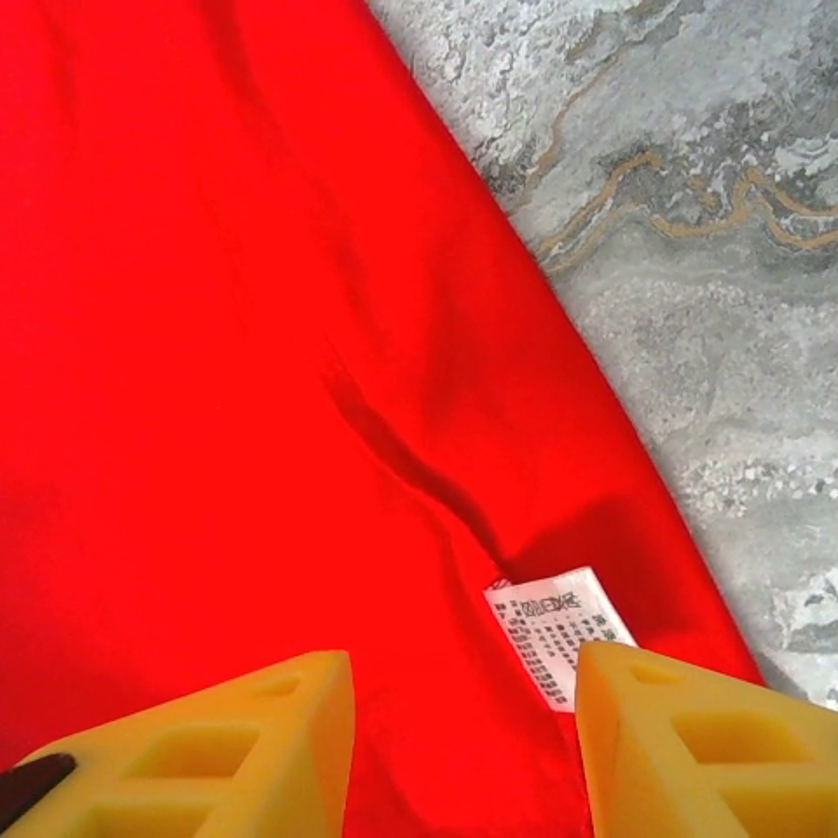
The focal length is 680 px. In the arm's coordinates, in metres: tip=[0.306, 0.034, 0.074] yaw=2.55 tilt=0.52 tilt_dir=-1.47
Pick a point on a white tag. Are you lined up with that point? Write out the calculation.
White tag: at (556, 632)
Where the gripper would land: (542, 582)
Gap right in the picture: about 0.002 m
Gap up in the picture: about -0.011 m
Picture right, in the arm's axes = (cos(yaw), sin(yaw)) = (cos(2.55), sin(2.55)) = (-0.830, 0.558)
Picture up, in the arm's axes = (-sin(yaw), cos(yaw)) = (-0.558, -0.830)
Move = gap right * picture right + gap up * picture up = 0.002 * (-0.830, 0.558) + (-0.011) * (-0.558, -0.830) = (0.004, 0.010) m
Goal = tip + move = (0.306, 0.034) + (0.004, 0.010) = (0.310, 0.044) m
Distance to move = sqrt(0.004^2 + 0.010^2) = 0.011 m
Lined up (within 0.02 m)? 0.011 < 0.02, so yes
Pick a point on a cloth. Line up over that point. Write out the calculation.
Cloth: at (157, 350)
Where the gripper would land: (542, 582)
Gap right in the picture: about -0.103 m
Gap up in the picture: about 0.051 m
Picture right, in the arm's axes = (cos(yaw), sin(yaw)) = (cos(2.55), sin(2.55)) = (-0.830, 0.558)
Picture up, in the arm's axes = (-sin(yaw), cos(yaw)) = (-0.558, -0.830)
Move = gap right * picture right + gap up * picture up = -0.103 * (-0.830, 0.558) + 0.051 * (-0.558, -0.830) = (0.057, -0.100) m
Goal = tip + move = (0.306, 0.034) + (0.057, -0.100) = (0.363, -0.066) m
Distance to move = sqrt(0.057^2 + (-0.100)^2) = 0.115 m
Lined up before moving (within 0.02 m)? 0.115 >= 0.02, so no
